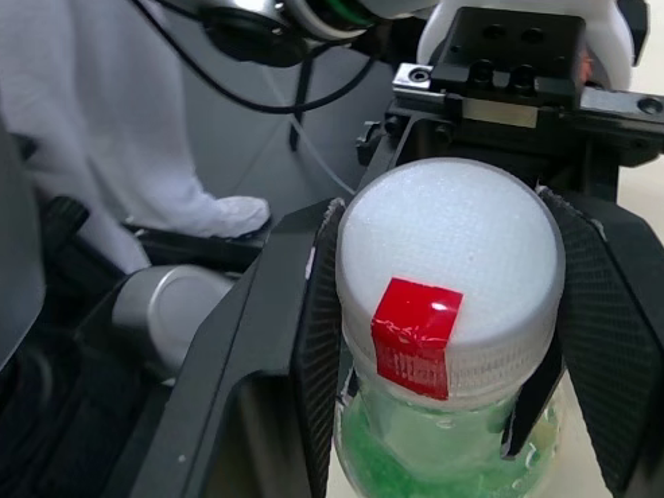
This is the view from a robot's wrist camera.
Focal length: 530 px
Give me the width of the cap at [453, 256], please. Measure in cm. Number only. 3.5
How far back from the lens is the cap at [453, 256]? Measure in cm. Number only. 8.4
